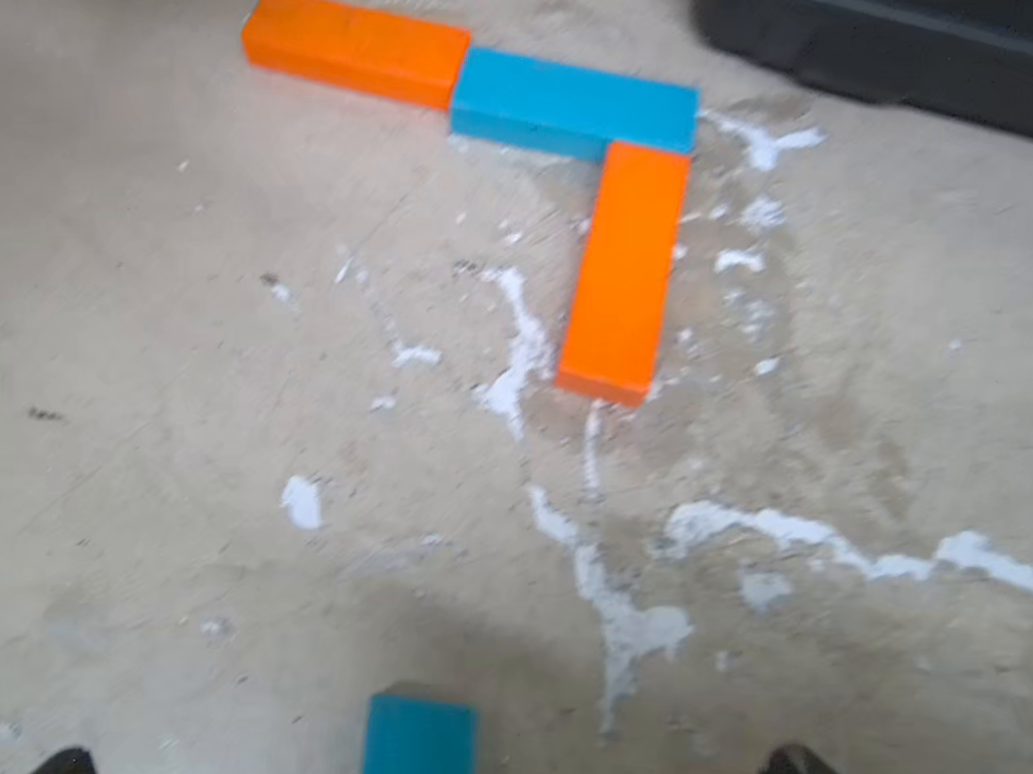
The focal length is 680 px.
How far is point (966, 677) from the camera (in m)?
0.193
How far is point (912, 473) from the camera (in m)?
0.214
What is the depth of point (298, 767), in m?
0.189
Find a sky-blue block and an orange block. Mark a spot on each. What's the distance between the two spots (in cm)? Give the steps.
Sky-blue block: at (535, 103), depth ≈ 25.3 cm
Orange block: at (381, 53), depth ≈ 26.6 cm
Offset across the image ≈ 6.3 cm
Depth offset = 26.6 - 25.3 = 1.3 cm
Distance = √(offset across the image² + depth offset²) = √(6.3² + 1.3²) = 6.4 cm
